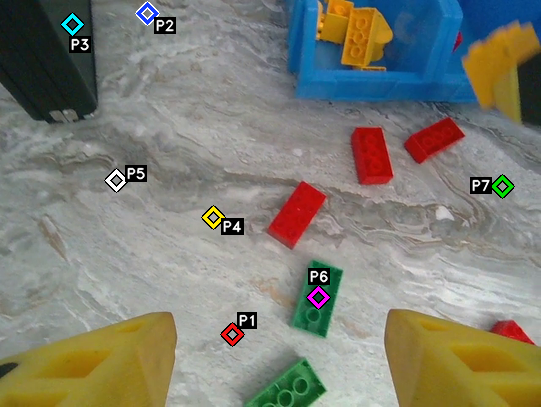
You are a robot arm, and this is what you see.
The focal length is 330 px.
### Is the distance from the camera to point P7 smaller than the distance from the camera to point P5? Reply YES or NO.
NO

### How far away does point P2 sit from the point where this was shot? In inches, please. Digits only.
17.1

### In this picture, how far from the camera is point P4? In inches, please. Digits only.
13.4

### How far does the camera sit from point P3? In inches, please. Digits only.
12.3

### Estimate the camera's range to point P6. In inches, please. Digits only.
12.1

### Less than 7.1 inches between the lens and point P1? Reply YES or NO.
NO

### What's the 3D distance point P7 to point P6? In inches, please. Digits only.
10.8

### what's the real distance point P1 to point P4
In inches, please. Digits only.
4.5

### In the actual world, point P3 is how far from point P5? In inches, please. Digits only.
6.0

